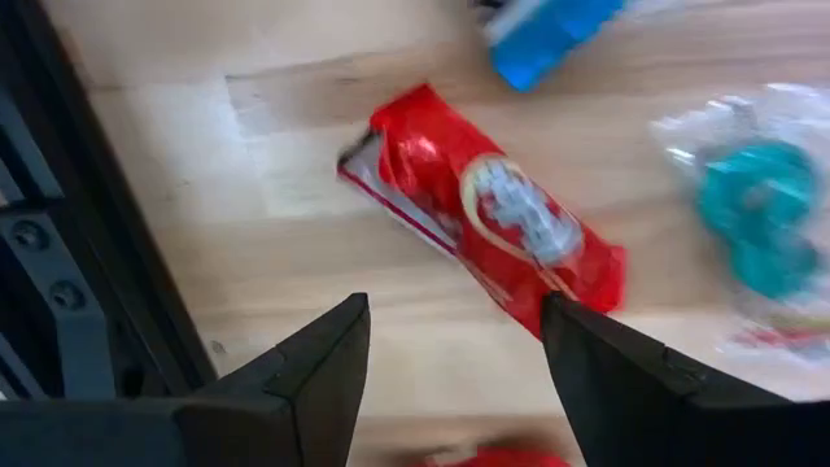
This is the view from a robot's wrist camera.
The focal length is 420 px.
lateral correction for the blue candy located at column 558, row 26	2.0 centimeters right
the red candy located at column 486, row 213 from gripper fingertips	2.6 centimeters
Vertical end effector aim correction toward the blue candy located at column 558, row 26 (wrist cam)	Up
